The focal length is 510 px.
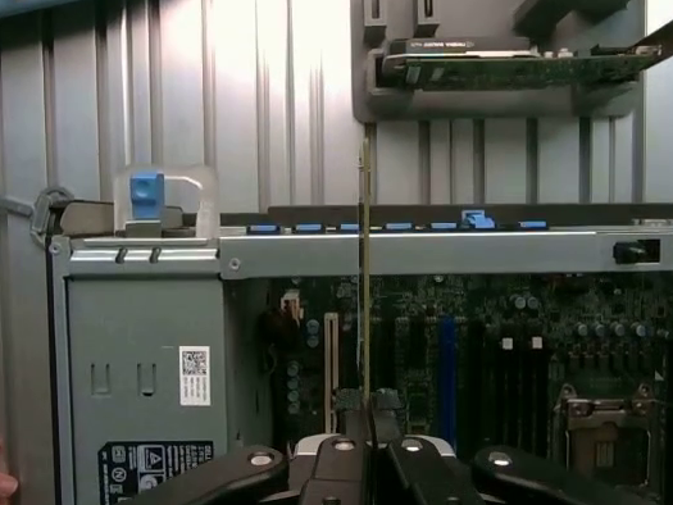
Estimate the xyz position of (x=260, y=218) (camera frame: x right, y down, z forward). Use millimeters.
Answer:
(-54, -25, 365)

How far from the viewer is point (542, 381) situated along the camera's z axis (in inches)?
14.18

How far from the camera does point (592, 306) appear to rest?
1.175 feet

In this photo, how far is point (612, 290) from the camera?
14.02 inches

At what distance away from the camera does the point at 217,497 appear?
86mm

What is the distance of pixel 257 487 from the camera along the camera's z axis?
0.091 metres

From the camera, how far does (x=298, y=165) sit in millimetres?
370

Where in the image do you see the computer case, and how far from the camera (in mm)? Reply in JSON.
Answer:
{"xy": [444, 254], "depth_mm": 206}

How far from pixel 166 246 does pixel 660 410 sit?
36.0 cm

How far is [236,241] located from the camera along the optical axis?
0.679 ft

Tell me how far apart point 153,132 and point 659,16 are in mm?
383

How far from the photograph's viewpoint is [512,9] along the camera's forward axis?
1.162 ft

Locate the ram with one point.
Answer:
(367, 258)

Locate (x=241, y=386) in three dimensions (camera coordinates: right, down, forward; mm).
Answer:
(-47, 66, 251)

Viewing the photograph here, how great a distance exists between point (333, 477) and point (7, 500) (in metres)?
0.417

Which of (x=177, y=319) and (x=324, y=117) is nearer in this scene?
(x=177, y=319)

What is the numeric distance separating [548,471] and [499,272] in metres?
0.121

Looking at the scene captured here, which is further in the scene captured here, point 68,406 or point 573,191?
point 573,191

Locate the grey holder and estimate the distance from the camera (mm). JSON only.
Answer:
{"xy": [444, 99], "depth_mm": 358}
